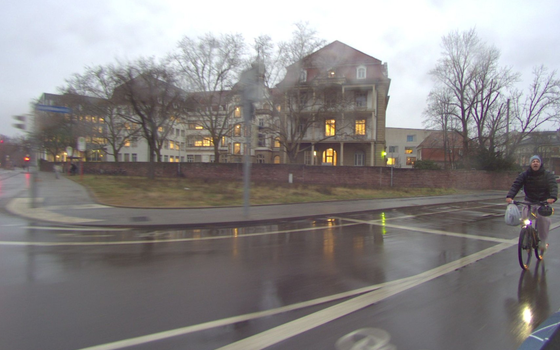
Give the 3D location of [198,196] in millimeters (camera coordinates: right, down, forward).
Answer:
(-3612, 909, 14436)

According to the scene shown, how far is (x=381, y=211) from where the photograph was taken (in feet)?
48.8

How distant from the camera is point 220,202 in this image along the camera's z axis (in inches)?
536

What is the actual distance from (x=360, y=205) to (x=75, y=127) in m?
57.6

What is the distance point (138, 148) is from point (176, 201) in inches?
2489

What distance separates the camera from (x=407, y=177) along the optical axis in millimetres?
38176

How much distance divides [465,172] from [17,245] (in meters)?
42.2

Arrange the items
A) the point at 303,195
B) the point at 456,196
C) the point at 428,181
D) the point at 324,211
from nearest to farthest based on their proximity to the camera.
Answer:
the point at 324,211
the point at 303,195
the point at 456,196
the point at 428,181

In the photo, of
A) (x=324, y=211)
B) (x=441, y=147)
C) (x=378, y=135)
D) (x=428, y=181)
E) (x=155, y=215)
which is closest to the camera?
(x=155, y=215)

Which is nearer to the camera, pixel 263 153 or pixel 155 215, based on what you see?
pixel 155 215

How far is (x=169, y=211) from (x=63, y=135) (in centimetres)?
5721

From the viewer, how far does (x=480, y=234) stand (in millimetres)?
8844

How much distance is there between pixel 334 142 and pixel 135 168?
32.1 meters

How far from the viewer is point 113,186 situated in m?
18.1

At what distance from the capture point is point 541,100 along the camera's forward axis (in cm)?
4162

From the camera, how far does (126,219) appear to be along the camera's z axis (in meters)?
9.82

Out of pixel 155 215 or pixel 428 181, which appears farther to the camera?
pixel 428 181

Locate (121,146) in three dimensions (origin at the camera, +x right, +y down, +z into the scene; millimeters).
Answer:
(-34948, -5961, 71528)

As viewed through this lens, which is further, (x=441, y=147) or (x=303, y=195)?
(x=441, y=147)

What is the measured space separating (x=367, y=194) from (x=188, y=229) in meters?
13.6

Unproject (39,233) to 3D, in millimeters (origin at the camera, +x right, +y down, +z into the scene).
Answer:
(-5763, 1349, 7766)

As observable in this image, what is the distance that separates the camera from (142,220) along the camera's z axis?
9.65 meters

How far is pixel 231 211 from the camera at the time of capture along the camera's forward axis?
11.8 m
